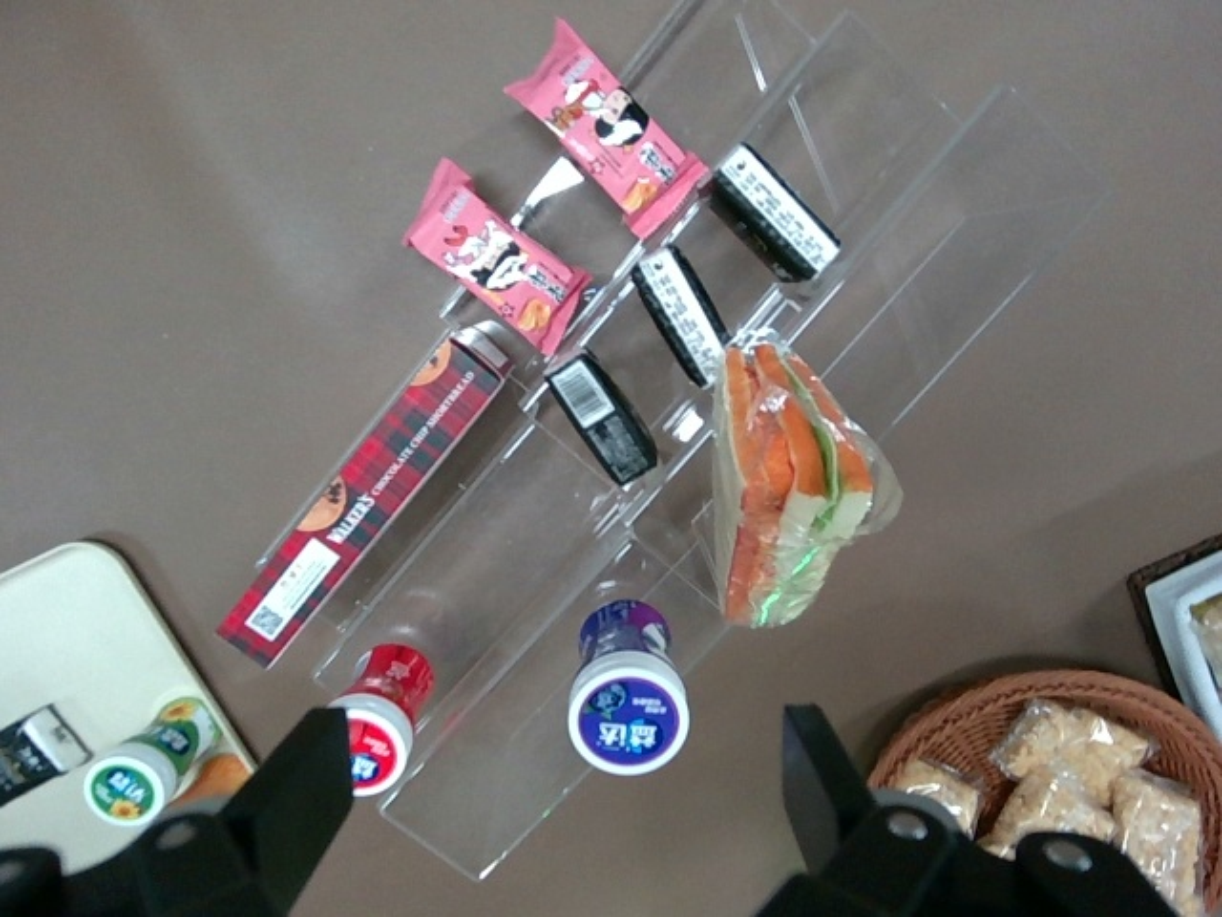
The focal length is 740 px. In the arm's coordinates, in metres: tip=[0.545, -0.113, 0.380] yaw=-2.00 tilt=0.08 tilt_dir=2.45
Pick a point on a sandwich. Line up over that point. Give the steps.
Sandwich: at (787, 490)
Going straight down, the gripper lands at: (612, 464)
Gap right in the image ≈ 0.073 m
Gap up in the image ≈ 0.010 m (as if seen from straight overhead; perspective puts the point's pixel below the landing spot)
Image right, in the arm's axes = (cos(yaw), sin(yaw)) = (cos(-2.00), sin(-2.00)) = (-0.416, -0.909)
Image up, in the arm's axes = (-sin(yaw), cos(yaw)) = (0.909, -0.416)
Move = gap right × image right + gap up × image up = 0.073 × (-0.416, -0.909) + 0.010 × (0.909, -0.416) = (-0.021, -0.071) m
New position = tip + move = (0.545, -0.113) + (-0.021, -0.071) = (0.524, -0.184) m
Distance to move = √((-0.021)² + (-0.071)²) = 0.074 m
Lined up before moving (within 0.02 m)? 0.074 ≥ 0.02, so no
